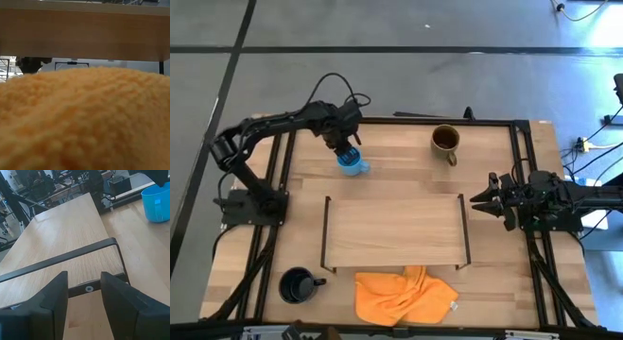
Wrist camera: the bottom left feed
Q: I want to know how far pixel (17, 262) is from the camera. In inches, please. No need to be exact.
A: 9 inches
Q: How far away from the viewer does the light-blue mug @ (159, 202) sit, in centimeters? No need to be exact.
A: 42 centimeters
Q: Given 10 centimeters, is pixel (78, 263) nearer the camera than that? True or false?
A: false
